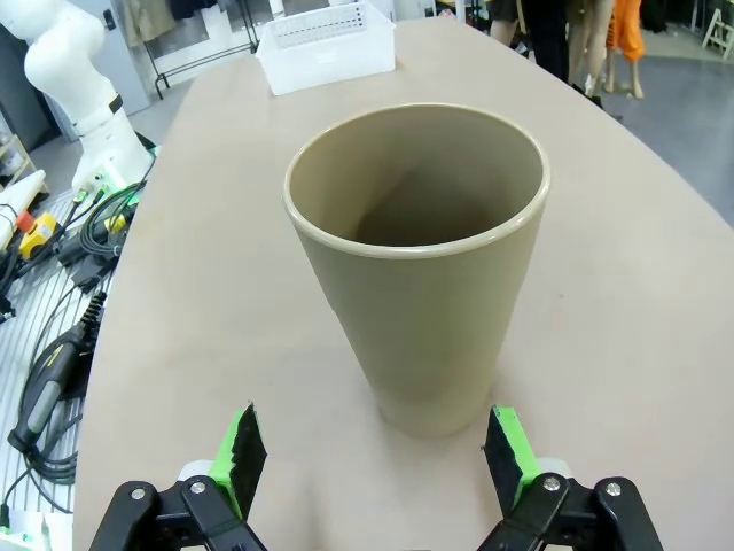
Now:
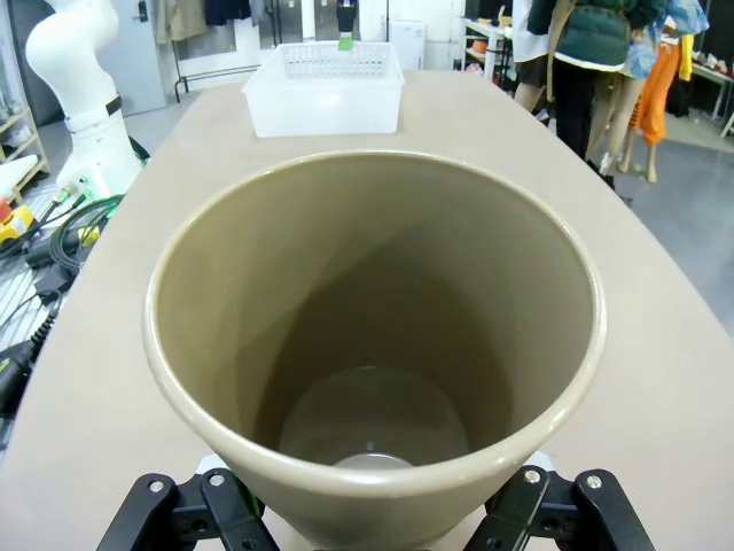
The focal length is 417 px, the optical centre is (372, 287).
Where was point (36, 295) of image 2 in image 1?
[75, 287]
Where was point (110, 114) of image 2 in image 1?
[114, 112]
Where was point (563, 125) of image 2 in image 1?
[542, 54]
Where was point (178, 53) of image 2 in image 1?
[152, 52]
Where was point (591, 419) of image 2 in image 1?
[589, 269]
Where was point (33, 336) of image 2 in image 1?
[83, 318]
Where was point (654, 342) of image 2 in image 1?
[636, 208]
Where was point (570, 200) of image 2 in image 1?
[547, 107]
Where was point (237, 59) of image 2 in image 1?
[212, 46]
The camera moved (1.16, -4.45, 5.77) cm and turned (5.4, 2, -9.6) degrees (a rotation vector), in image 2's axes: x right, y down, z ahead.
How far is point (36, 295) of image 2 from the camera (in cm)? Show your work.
Match in image 1: (75, 287)
Lens distortion: too large to triangulate
Estimated depth ≈ 51.3 cm
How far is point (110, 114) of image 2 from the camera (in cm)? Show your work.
Match in image 1: (114, 112)
Lens distortion: too large to triangulate
Estimated depth ≈ 60.0 cm
